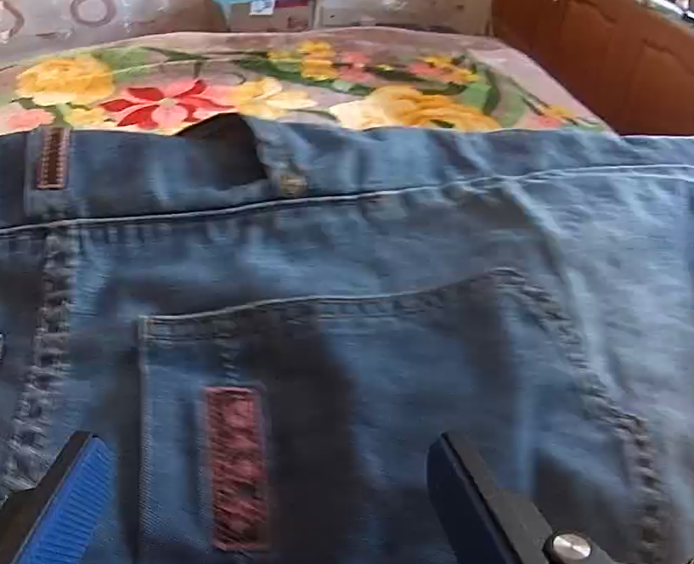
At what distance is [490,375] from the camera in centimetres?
15.7

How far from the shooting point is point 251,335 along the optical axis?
16.0cm

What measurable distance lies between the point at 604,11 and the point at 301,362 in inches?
69.22

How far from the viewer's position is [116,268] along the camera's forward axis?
173 mm

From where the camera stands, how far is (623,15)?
1.33 meters

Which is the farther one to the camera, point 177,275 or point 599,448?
point 177,275

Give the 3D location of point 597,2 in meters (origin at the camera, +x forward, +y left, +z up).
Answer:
(1.404, -0.850, 0.906)

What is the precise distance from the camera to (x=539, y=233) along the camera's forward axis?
0.21 meters

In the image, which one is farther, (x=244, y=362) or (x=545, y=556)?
(x=244, y=362)

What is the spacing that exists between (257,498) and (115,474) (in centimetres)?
3.9

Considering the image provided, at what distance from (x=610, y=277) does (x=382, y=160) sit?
0.11m

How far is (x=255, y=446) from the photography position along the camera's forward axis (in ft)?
0.45

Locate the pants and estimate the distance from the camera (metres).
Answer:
(365, 386), 0.149 metres

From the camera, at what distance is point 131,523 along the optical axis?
4.63 inches

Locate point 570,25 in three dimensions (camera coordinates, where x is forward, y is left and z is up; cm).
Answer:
(154.1, -79.6, 87.8)

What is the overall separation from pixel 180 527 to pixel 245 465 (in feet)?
0.08

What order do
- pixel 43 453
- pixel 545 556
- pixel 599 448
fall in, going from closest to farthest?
pixel 545 556, pixel 43 453, pixel 599 448

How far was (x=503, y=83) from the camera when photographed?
3.679 ft
